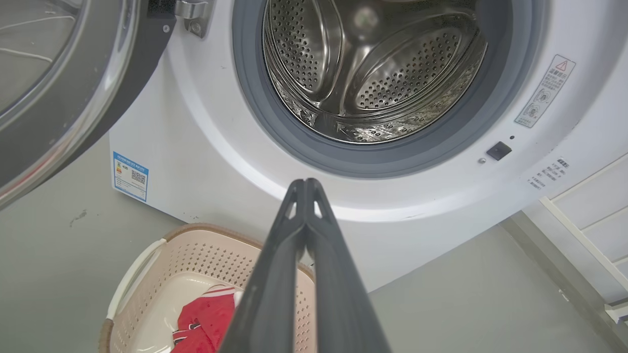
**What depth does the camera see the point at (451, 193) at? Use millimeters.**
Its depth is about 386 mm.

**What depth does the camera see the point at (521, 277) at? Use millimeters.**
Its depth is about 1146 mm.

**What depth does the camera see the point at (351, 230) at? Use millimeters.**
Its depth is about 452 mm.

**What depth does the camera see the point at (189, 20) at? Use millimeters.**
Its depth is about 289 mm.

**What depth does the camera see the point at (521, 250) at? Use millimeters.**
Its depth is about 1322 mm.

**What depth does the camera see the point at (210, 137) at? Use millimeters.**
Its depth is about 378 mm.

